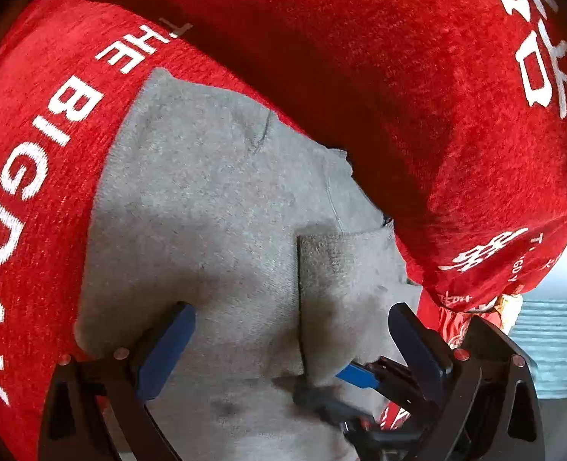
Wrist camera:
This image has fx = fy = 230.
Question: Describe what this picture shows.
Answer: A grey knit garment lies on red fabric printed with white lettering, with dark gripper fingers reaching in from the bottom of the view.

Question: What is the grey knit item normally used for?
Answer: Wearing as clothing

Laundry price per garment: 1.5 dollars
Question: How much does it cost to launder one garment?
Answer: It costs 1.5 dollars per garment.

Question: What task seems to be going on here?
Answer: Handling or folding a garment

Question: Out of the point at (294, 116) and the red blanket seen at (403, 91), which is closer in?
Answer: red blanket seen at (403, 91)

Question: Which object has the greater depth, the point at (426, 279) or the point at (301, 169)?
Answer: point at (426, 279)

